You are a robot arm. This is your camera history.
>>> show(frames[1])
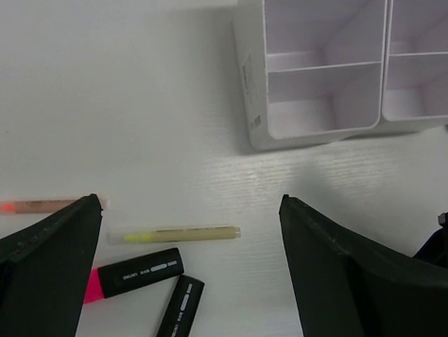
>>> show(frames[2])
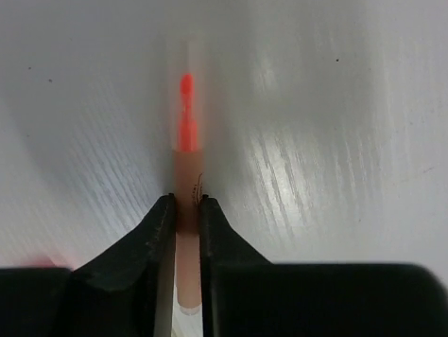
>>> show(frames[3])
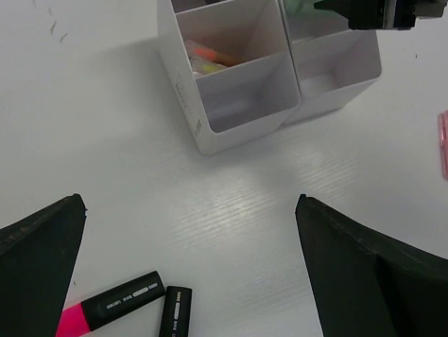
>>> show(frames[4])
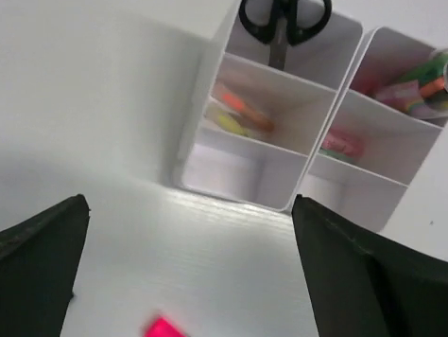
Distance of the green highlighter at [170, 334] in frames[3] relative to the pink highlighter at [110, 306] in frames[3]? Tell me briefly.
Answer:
Close to 6.0 centimeters.
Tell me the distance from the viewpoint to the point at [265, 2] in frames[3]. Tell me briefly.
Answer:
33.6 centimeters from the camera.
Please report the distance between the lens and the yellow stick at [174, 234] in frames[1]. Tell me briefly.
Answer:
Somewhere near 33.9 centimeters.
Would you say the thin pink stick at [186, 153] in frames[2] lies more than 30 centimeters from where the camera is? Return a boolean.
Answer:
False
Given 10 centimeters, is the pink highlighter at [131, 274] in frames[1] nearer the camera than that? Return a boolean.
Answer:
False
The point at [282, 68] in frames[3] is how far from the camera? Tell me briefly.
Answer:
Roughly 35.4 centimeters from the viewpoint.
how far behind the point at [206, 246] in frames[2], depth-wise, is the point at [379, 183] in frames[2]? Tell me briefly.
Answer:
5.8 centimeters farther.
